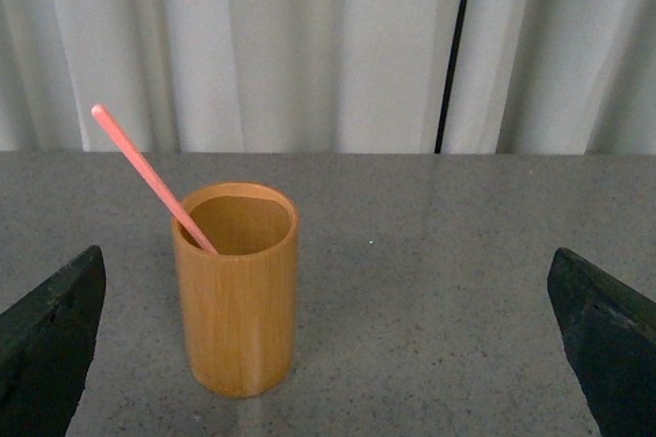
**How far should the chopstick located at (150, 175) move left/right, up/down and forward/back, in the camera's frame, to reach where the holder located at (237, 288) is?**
right 0.052 m, down 0.067 m and back 0.000 m

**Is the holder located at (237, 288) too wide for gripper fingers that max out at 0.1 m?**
no

